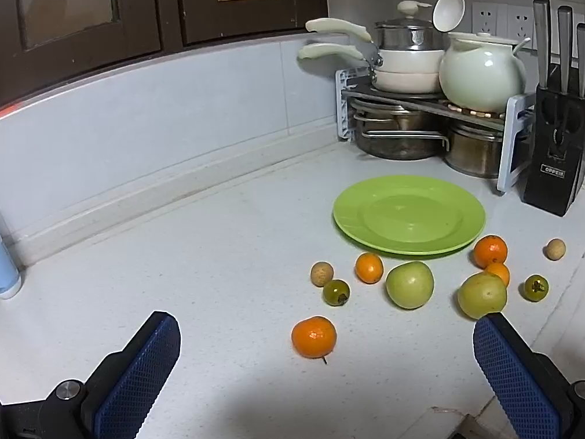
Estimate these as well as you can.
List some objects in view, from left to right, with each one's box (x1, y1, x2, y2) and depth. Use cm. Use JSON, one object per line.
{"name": "orange tangerine", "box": [291, 316, 337, 358], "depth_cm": 29.8}
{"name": "small green fruit", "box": [322, 279, 350, 306], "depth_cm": 36.1}
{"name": "green plate", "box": [333, 175, 485, 256], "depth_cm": 51.5}
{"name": "orange tangerine", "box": [354, 252, 384, 284], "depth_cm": 38.9}
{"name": "green apple", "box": [385, 261, 434, 310], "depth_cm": 34.0}
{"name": "green apple", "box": [458, 272, 507, 320], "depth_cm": 31.6}
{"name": "orange tangerine", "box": [473, 235, 508, 269], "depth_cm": 38.5}
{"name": "small green fruit", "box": [521, 274, 550, 302], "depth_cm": 33.6}

